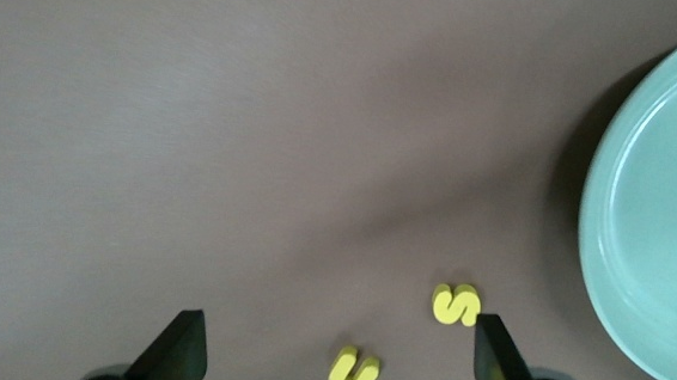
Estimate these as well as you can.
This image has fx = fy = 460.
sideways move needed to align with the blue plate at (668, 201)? 156 mm to the right
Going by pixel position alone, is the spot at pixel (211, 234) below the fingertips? no
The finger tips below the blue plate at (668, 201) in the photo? yes
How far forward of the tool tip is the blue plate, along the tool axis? roughly 65 mm
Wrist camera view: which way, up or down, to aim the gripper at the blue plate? up
